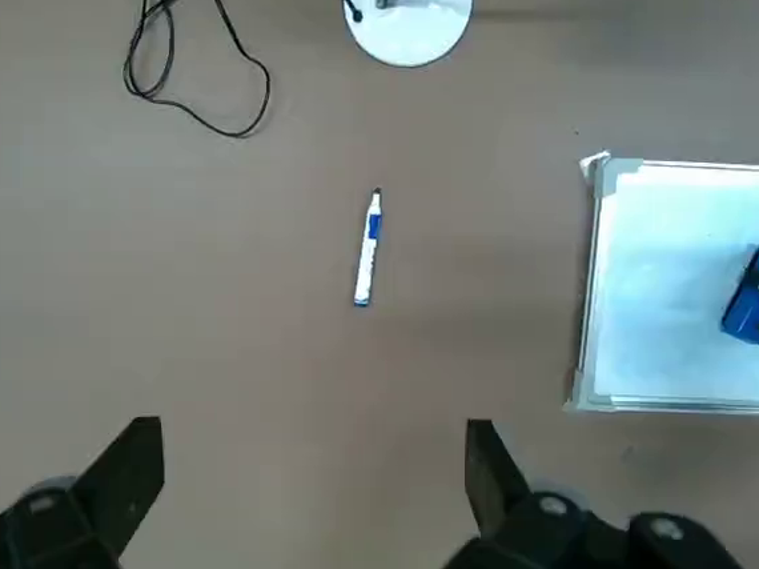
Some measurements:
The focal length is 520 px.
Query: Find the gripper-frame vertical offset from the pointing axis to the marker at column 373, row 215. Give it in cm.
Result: You'd move 4.5 cm up.
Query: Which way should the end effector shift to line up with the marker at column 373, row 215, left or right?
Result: Right!
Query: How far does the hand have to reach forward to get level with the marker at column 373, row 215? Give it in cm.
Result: It's 44.6 cm.
